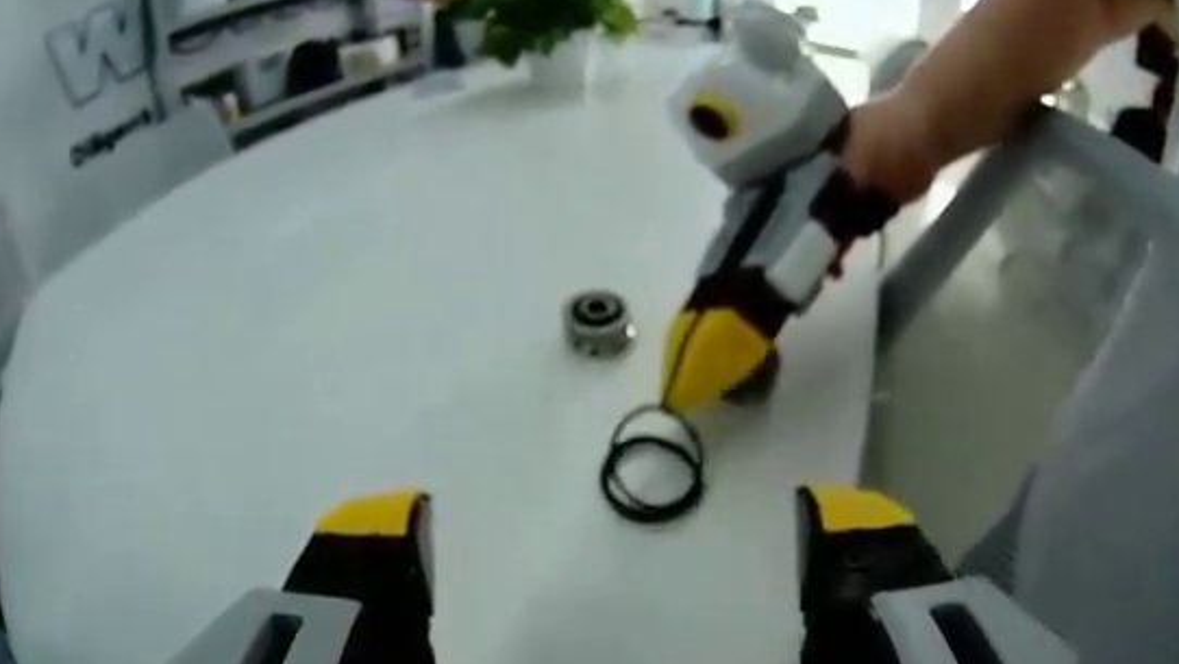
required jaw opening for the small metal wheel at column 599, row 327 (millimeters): 40
